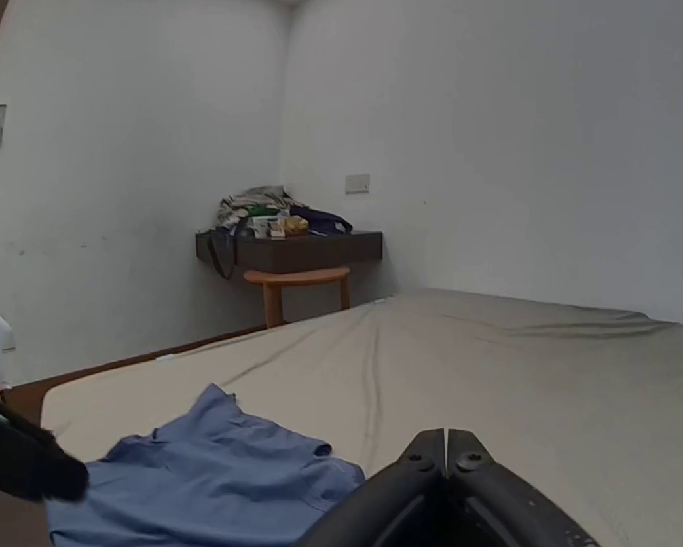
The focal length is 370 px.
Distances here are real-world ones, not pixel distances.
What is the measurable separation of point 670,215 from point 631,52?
61.6 centimetres

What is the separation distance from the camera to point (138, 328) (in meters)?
1.969

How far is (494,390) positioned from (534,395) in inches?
3.17

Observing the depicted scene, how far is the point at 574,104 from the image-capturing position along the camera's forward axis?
3.481ft

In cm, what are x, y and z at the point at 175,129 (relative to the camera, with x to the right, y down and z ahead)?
(-101.0, -80.2, 197.6)

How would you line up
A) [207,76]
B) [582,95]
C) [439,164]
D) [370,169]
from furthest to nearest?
1. [207,76]
2. [370,169]
3. [439,164]
4. [582,95]

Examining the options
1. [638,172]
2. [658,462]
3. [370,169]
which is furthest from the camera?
[370,169]

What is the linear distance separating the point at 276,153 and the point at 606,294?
83.33 inches

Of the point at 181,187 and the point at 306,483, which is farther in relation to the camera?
the point at 181,187

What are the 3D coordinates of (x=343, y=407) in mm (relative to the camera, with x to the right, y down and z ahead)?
(-5, 243, 660)

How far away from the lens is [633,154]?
0.929m

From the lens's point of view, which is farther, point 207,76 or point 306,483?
point 207,76

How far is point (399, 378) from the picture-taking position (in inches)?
29.96

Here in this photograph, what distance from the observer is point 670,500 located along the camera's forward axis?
271mm

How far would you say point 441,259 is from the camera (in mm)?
1586

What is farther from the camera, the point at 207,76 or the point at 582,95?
the point at 207,76

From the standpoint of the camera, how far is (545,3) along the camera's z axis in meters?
1.065

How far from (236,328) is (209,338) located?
190 mm

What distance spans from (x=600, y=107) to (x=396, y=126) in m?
0.948

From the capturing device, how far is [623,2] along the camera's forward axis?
32.80 inches

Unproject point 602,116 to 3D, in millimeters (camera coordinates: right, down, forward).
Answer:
(874, -566, 990)

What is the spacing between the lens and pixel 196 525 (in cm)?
36.6

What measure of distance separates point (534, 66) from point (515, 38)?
16.7 centimetres
